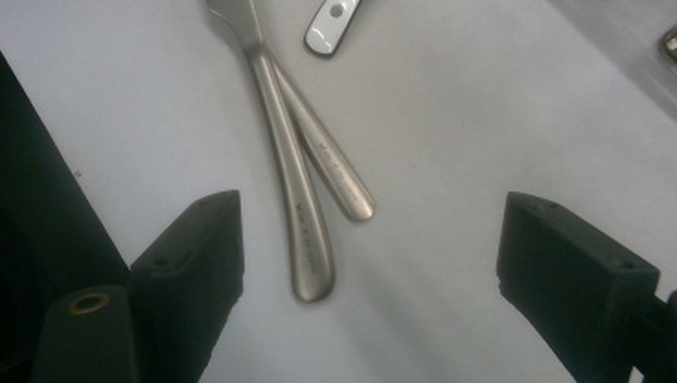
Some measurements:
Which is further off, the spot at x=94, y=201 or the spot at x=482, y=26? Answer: the spot at x=482, y=26
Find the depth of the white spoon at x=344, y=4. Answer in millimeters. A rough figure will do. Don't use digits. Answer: one hundred eighty-five millimetres
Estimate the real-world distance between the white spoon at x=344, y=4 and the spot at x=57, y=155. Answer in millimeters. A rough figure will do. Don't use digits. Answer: one hundred fifty-three millimetres
